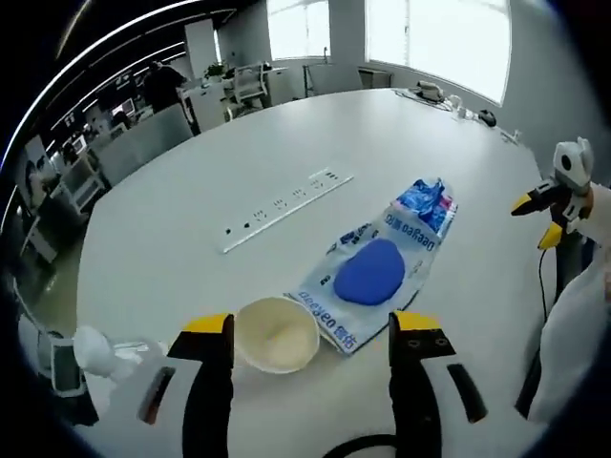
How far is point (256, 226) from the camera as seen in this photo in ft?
1.057

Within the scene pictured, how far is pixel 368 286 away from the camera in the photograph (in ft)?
0.775

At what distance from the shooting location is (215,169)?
45.0 centimetres

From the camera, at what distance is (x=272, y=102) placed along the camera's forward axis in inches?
106.10

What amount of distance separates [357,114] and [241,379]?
813 millimetres

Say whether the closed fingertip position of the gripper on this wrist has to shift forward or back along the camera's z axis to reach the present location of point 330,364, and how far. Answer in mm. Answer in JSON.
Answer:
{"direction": "forward", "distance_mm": 63}

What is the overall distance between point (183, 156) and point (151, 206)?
23.8 cm

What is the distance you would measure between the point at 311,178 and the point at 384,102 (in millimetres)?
772

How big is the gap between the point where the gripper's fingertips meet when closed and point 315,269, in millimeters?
138

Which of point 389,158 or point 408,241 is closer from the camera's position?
point 408,241

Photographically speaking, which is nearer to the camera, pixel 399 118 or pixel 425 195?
pixel 425 195

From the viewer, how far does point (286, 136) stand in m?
0.538

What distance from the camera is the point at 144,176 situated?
0.485 meters

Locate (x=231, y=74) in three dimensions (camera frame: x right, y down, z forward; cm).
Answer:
(-123.7, -234.2, 226.0)

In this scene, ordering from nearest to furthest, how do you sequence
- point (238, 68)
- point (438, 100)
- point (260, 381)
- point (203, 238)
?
1. point (260, 381)
2. point (203, 238)
3. point (438, 100)
4. point (238, 68)

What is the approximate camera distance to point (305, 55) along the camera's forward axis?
250.7 cm

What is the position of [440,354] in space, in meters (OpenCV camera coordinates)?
(0.053, 0.052, 0.058)

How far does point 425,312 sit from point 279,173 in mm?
374

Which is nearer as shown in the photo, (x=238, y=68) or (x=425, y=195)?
(x=425, y=195)

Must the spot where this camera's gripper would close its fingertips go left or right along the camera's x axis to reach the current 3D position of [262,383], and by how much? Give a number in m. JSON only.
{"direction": "left", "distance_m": 0.054}

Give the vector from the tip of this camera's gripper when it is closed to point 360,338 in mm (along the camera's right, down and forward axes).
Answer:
(56, 73, 71)

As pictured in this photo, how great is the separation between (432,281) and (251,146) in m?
0.532

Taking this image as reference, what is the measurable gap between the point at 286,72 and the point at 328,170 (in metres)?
3.120

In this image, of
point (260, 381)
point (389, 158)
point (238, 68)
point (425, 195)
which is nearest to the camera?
point (260, 381)

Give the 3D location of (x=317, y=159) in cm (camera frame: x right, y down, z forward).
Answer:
(1.3, -15.5, 44.6)

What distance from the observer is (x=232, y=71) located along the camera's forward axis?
2203 millimetres

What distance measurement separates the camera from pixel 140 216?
1.179ft
